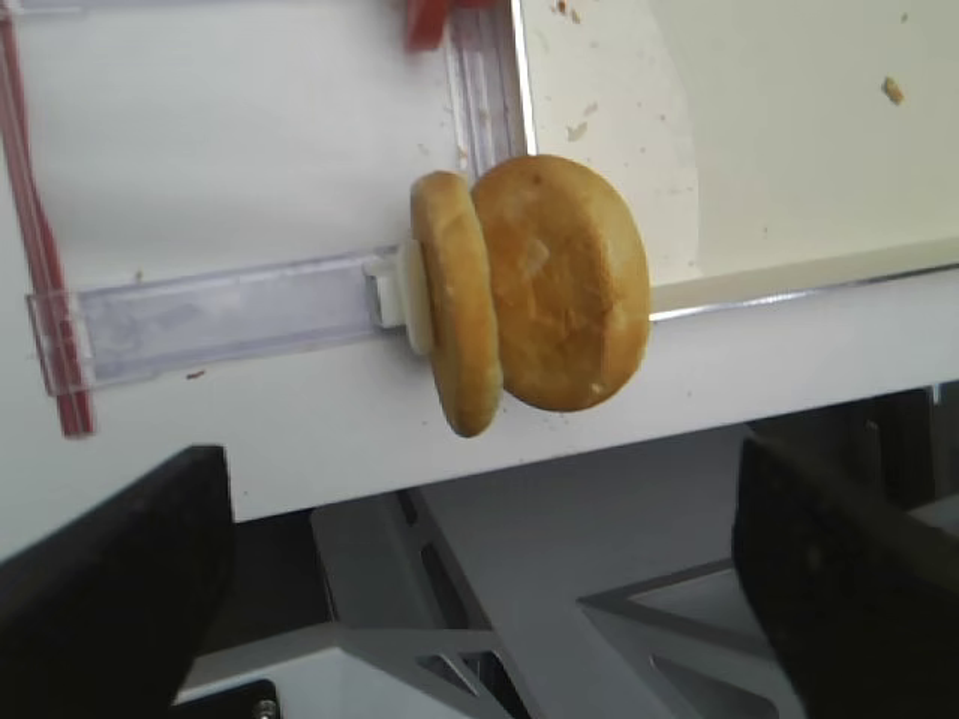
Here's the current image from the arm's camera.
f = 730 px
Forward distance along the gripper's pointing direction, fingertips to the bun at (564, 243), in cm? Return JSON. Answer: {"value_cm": 12.9}
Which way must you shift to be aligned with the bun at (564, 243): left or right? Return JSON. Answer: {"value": "right"}
